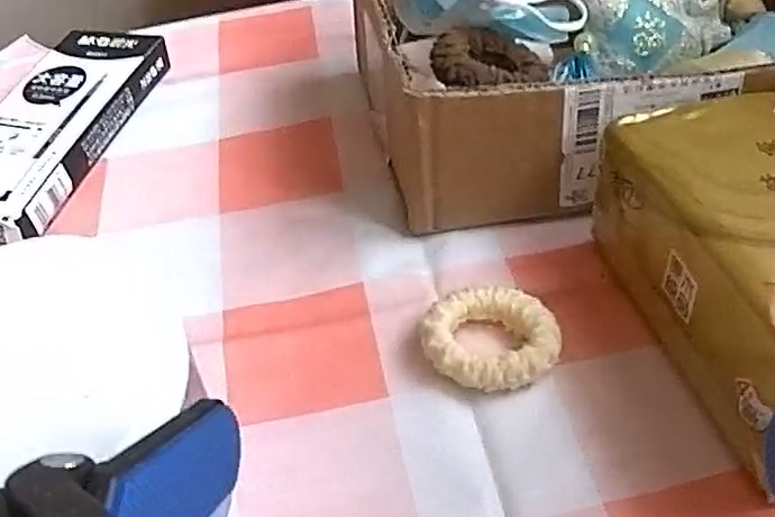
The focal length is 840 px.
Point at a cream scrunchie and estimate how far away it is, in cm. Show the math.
Position in the image: (502, 306)
Edges: (421, 338), (559, 338)
Apparent span = 559 − 421 = 138 px
Physical span ≈ 4.7 cm
Depth = focal length × physical span / apparent span = 840 × 4.7 / 138 = 28.6 cm
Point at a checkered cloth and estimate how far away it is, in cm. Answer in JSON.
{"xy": [583, 504], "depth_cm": 24.3}
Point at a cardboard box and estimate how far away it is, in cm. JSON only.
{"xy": [509, 153], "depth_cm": 31.1}
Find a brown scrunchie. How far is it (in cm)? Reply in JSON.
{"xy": [465, 56], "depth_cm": 31.4}
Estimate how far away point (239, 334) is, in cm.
29.3
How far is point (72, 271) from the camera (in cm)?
21.8
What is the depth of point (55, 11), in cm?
117.3
